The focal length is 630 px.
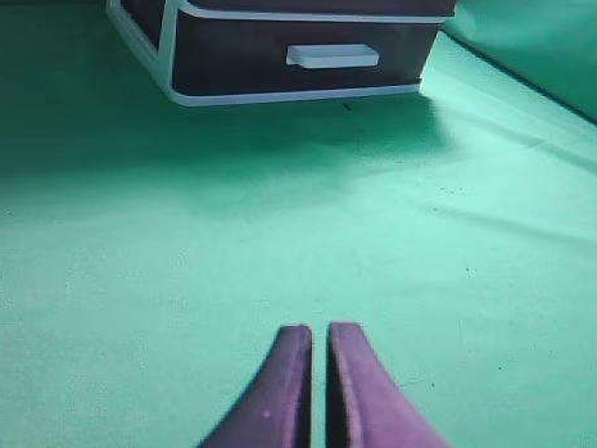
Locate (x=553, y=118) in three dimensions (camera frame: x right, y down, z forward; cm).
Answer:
(33.7, -13.9, 82.7)

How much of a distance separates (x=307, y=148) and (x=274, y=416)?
1.797ft

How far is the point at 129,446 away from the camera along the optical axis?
340mm

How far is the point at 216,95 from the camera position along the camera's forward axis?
0.647m

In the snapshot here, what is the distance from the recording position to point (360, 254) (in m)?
0.510

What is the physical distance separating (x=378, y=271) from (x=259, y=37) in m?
0.278

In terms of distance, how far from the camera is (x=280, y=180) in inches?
22.35

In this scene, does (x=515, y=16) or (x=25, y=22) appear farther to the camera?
(x=515, y=16)

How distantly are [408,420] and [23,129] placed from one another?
524mm

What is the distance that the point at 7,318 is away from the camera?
1.260ft

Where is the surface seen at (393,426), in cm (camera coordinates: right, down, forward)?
(1.2, 2.6, 8.3)

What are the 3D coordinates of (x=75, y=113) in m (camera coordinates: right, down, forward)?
(-0.201, -0.100, 0.574)

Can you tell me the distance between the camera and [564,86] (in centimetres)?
85.5

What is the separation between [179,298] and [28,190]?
150 millimetres

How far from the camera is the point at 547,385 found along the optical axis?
0.443 metres

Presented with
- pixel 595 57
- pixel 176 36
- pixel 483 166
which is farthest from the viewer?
pixel 595 57

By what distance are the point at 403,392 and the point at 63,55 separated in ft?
1.582

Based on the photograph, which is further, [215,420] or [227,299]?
[227,299]

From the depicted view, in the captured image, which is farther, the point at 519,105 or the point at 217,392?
the point at 519,105

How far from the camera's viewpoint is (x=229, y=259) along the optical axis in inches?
18.49

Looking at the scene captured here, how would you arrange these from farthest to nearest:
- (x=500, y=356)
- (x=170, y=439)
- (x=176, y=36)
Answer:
(x=176, y=36) → (x=500, y=356) → (x=170, y=439)

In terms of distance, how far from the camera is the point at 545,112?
83.9 centimetres

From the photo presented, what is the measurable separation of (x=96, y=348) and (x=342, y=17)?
43.1 cm
